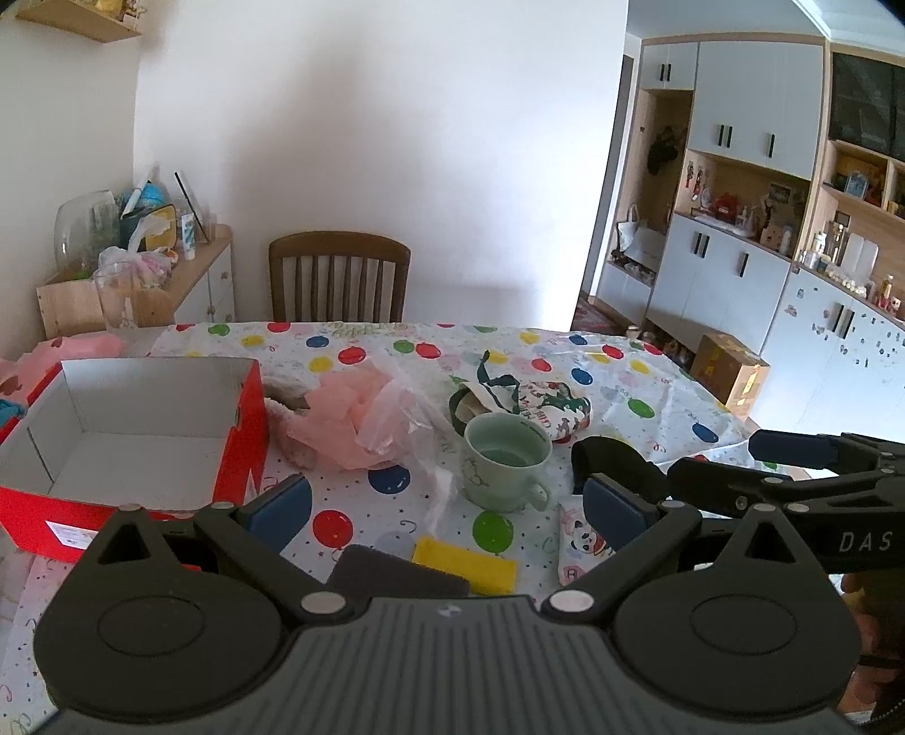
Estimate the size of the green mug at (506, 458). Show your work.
Actual size ≈ 10.1 cm
Endpoints: (506, 512), (507, 413)
Size in the image = √((507 − 506)² + (512 − 413)²) = 99 px
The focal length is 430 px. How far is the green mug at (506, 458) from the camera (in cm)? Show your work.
Distance = focal length × actual size ÷ size in the image = 430 × 10.1 ÷ 99 = 43.9 cm
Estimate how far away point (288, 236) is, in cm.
116.4
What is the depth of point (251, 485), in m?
0.352
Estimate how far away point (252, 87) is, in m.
0.929
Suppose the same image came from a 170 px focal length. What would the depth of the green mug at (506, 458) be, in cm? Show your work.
Distance = focal length × actual size ÷ size in the image = 170 × 10.1 ÷ 99 = 17.3 cm
